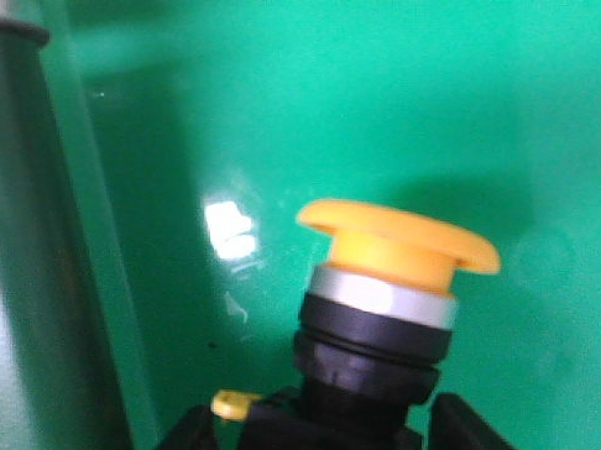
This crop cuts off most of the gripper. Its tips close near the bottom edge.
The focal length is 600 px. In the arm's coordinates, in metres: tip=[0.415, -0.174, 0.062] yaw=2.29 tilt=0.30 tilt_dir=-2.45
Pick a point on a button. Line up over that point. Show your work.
Button: at (401, 250)
Going straight down, the gripper lands at: (329, 448)
Error right in the image ≈ 0.013 m
Error up in the image ≈ 0.038 m
Image right, in the arm's axes = (cos(yaw), sin(yaw)) = (cos(2.29), sin(2.29)) = (-0.659, 0.752)
Image up, in the arm's axes = (-sin(yaw), cos(yaw)) = (-0.752, -0.659)
Move = error right * image right + error up * image up = 0.013 * (-0.659, 0.752) + 0.038 * (-0.752, -0.659) = (-0.037, -0.015) m
Goal = tip + move = (0.415, -0.174) + (-0.037, -0.015) = (0.378, -0.189) m
Distance to move = sqrt((-0.037)^2 + (-0.015)^2) = 0.040 m
Lined up before moving (within 0.02 m)? 0.040 >= 0.02, so no
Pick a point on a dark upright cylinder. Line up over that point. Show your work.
Dark upright cylinder: at (0, 247)
Going straight down, the gripper lands at: (329, 448)
Error right in the image ≈ -0.052 m
Error up in the image ≈ 0.040 m
Image right, in the arm's axes = (cos(yaw), sin(yaw)) = (cos(2.29), sin(2.29)) = (-0.659, 0.752)
Image up, in the arm's axes = (-sin(yaw), cos(yaw)) = (-0.752, -0.659)
Move = error right * image right + error up * image up = -0.052 * (-0.659, 0.752) + 0.040 * (-0.752, -0.659) = (0.004, -0.065) m
Goal = tip + move = (0.415, -0.174) + (0.004, -0.065) = (0.419, -0.239) m
Distance to move = sqrt(0.004^2 + (-0.065)^2) = 0.065 m
Lined up before moving (within 0.02 m)? 0.065 >= 0.02, so no
